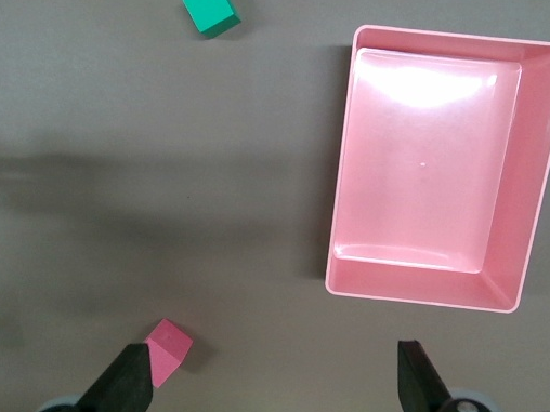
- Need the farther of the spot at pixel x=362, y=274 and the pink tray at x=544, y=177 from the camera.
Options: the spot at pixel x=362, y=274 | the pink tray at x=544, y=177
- the spot at pixel x=362, y=274
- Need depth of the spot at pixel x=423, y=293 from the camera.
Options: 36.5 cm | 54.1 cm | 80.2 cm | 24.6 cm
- 54.1 cm
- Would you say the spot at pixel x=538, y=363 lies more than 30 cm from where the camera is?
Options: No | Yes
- Yes
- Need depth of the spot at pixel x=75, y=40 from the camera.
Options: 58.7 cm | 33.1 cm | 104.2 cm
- 58.7 cm
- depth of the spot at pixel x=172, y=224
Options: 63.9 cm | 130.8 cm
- 63.9 cm
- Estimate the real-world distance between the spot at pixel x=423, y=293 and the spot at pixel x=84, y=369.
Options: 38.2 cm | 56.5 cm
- 56.5 cm
